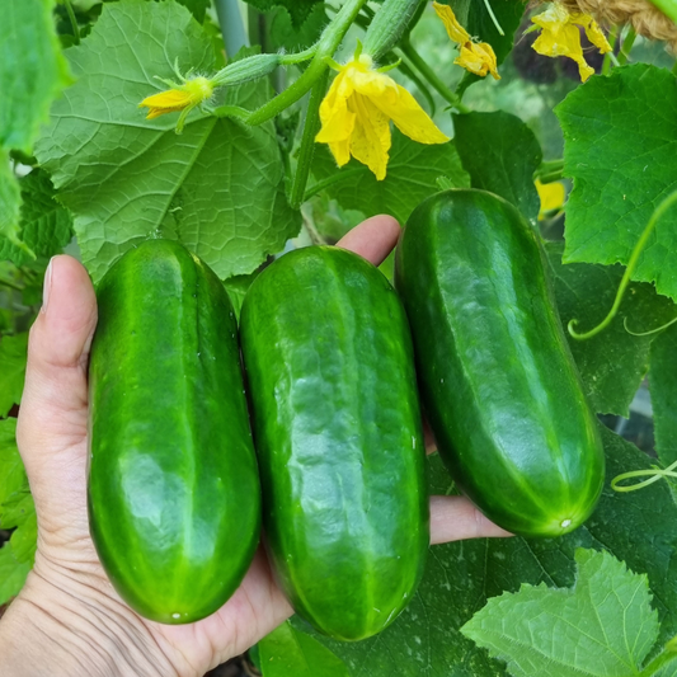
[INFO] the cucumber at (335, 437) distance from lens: 34.3 cm
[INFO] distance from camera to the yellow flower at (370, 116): 35.1 cm
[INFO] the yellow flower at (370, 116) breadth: 4.1 cm
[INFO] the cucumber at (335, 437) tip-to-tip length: 13.1 cm
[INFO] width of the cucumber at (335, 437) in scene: 5.5 cm
